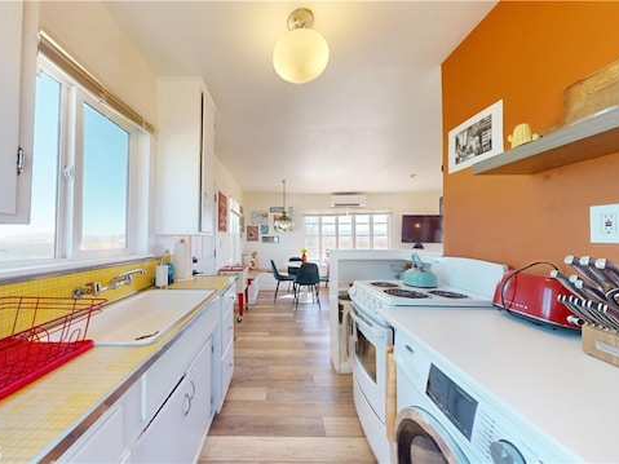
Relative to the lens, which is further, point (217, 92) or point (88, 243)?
point (217, 92)

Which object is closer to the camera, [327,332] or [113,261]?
[113,261]

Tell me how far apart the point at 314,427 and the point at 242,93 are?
2.57 meters

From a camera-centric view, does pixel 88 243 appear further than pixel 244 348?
No

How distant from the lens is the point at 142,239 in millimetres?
1857

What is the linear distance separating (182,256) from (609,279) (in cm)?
223

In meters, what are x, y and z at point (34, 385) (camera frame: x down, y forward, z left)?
(0.37, 0.56, 0.66)

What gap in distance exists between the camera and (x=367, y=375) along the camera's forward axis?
1.57 meters

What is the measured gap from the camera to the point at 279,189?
648 centimetres

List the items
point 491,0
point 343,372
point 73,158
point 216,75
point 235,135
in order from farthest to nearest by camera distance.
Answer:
point 235,135 → point 343,372 → point 216,75 → point 491,0 → point 73,158

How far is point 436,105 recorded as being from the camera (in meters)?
2.73

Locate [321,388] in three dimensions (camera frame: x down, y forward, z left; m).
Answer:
(1.26, 2.23, -0.06)

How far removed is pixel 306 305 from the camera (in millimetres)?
5024

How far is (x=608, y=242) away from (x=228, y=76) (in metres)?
2.25

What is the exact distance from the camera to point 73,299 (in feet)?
3.51

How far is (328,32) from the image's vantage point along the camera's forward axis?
164 cm

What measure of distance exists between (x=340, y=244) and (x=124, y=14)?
20.6ft

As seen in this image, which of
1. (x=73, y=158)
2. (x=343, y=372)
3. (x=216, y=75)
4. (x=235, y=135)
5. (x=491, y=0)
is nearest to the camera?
(x=73, y=158)

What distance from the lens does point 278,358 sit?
2.71m

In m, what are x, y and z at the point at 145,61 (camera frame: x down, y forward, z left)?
(-1.21, 1.78, 1.18)

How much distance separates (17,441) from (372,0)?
2.02m

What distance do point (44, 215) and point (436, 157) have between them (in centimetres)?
464

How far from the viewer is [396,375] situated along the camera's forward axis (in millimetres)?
1157
